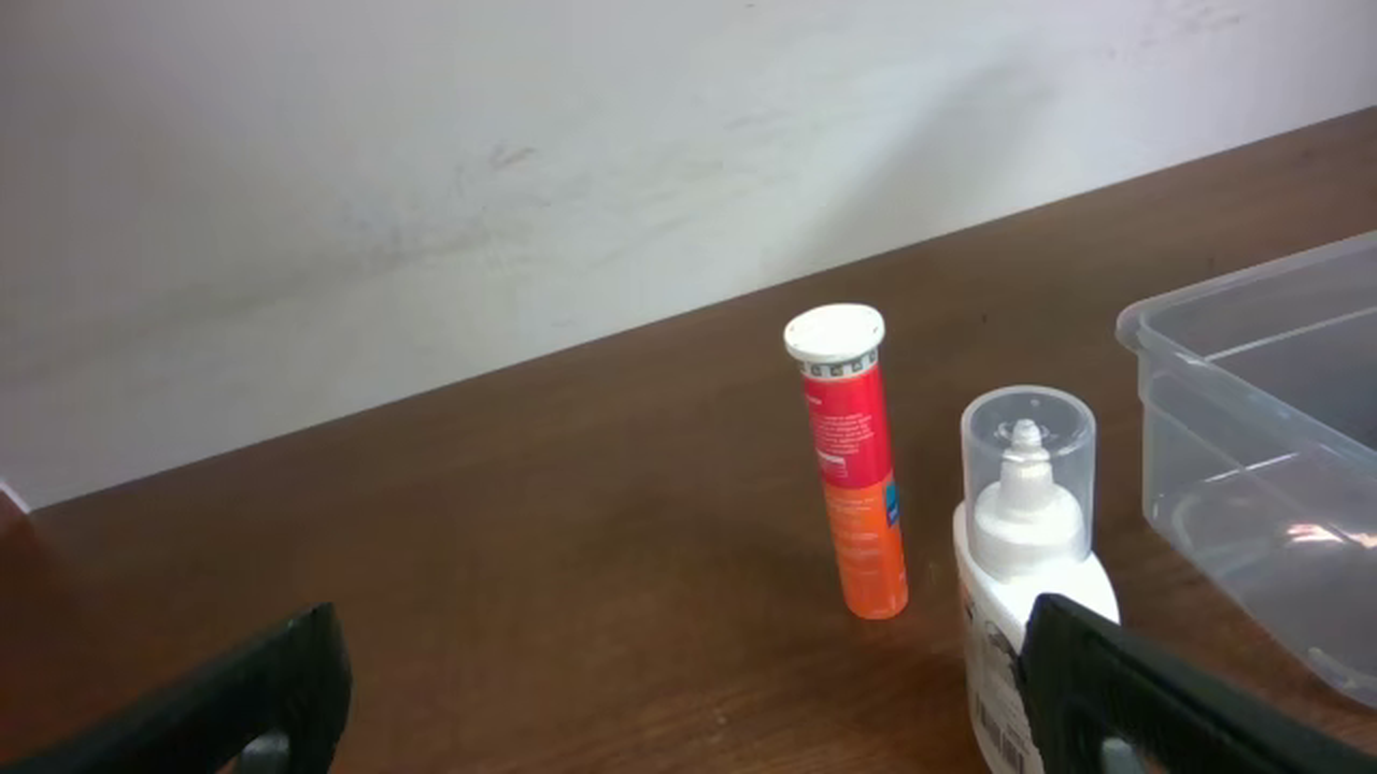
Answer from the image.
What are the coordinates, in m, of the white bottle in a camera-centered frame with axes x right, y down, z forward? [0.084, 0.034, 0.178]
